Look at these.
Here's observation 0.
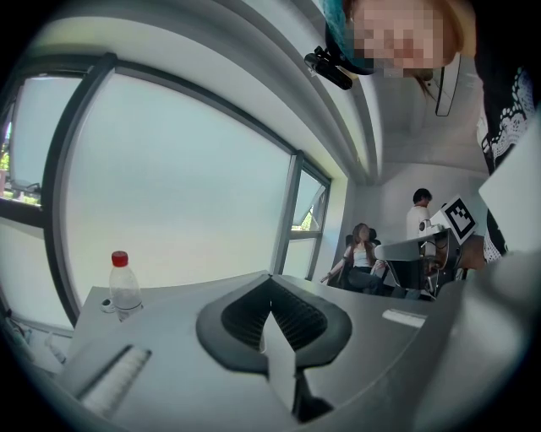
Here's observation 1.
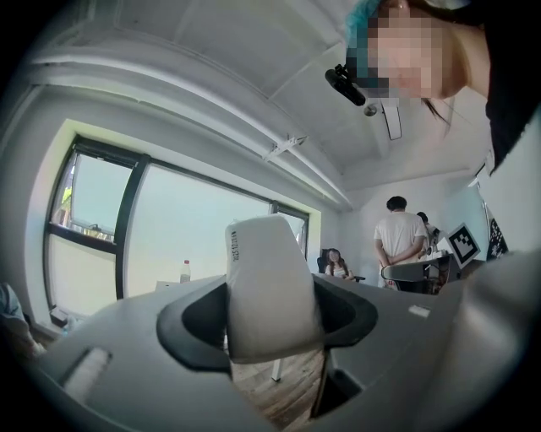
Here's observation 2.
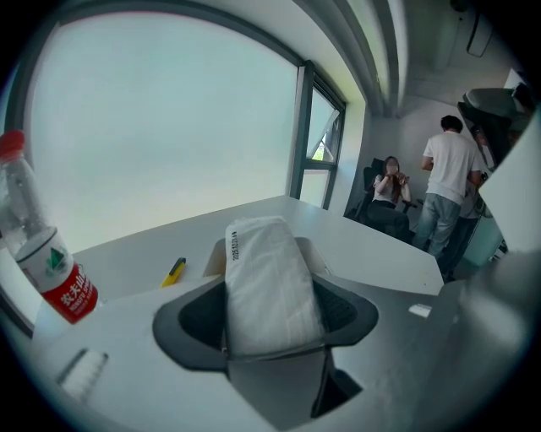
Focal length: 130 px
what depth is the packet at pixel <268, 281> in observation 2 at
2.7 inches
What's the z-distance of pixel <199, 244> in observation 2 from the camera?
10.0 inches
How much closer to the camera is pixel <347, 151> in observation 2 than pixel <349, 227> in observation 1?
52.0 inches
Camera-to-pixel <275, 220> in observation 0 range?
49.3 inches
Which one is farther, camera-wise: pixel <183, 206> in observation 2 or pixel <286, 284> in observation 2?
Pixel <183, 206> in observation 2
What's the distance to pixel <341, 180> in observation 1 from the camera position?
121.7 inches
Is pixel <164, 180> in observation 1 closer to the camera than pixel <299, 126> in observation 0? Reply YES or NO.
NO
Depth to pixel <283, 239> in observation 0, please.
48.2 inches
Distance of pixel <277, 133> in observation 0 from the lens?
39.6 inches
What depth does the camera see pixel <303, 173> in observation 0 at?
62.1 inches
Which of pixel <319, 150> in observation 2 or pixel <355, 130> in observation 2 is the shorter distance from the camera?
Pixel <355, 130> in observation 2
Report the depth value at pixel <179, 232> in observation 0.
26.3 inches
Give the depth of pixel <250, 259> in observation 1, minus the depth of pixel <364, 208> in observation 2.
-50.5 inches
